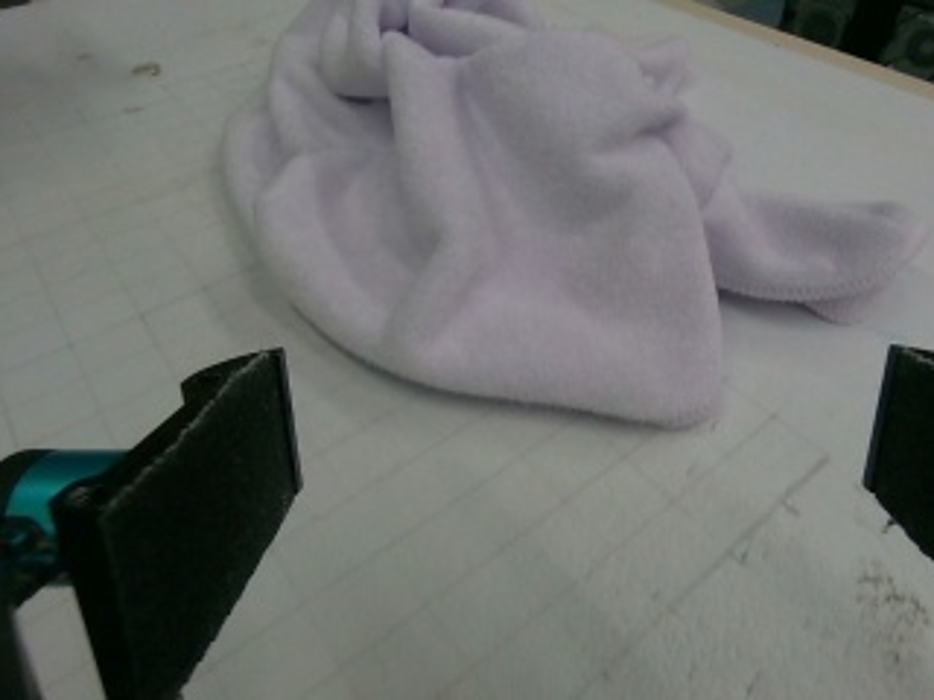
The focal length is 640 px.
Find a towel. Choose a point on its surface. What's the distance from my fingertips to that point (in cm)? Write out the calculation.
Where the fingertips would meet: pixel (562, 398), depth ~ 11.2 cm
Towel: pixel (538, 220), depth ~ 21.7 cm
Forward = object depth - fingertip depth = 21.7 - 11.2 = 10.5 cm
Right of the fingertips ~ 0.0 cm
Down from the fingertips ~ -5.3 cm
Total distance = sqrt(forward**2 + right**2 + down**2) = sqrt(10.5**2 + 0.0**2 + (-5.3)**2) = 11.8 cm
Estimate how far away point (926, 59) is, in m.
1.189
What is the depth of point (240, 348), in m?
0.219
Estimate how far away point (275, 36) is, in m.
0.423
